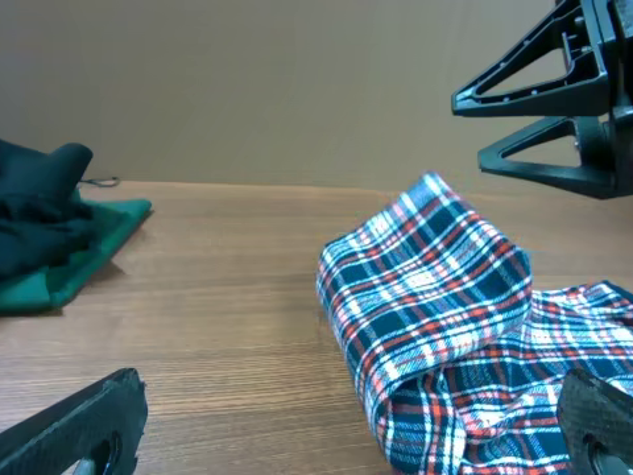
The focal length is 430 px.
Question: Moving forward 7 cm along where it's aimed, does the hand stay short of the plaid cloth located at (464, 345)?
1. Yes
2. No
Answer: 1.

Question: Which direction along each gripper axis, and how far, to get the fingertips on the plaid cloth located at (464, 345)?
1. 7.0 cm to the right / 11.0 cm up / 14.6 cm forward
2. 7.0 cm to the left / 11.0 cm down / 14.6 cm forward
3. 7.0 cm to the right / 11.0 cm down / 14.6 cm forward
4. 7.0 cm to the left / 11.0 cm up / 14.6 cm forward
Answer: 3.

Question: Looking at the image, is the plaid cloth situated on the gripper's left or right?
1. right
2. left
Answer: 1.

